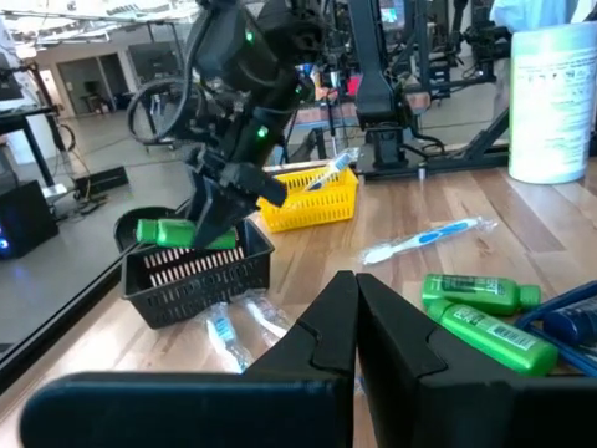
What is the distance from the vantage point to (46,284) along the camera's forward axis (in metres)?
2.753

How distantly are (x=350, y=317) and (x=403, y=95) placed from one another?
67.0cm

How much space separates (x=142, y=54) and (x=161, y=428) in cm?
508.9

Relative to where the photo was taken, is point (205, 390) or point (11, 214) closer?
point (205, 390)

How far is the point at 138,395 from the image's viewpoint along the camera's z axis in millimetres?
35

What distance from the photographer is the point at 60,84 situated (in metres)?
4.561

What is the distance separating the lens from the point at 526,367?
0.854 feet

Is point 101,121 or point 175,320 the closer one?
point 175,320

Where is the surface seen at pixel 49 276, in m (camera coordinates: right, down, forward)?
(-1.745, 0.371, 2.883)

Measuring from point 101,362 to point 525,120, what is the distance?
62.2cm

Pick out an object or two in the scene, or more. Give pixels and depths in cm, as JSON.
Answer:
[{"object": "bottle", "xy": [180, 232], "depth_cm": 41.2}]

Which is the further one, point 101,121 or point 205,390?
point 101,121

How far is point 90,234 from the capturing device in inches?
139.66

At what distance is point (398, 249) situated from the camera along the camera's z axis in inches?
18.77

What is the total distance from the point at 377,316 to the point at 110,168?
501.4cm

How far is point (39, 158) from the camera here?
4.067 meters

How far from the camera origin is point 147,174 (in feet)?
15.819

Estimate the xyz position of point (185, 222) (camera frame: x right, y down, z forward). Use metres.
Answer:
(-0.116, -0.002, 0.424)
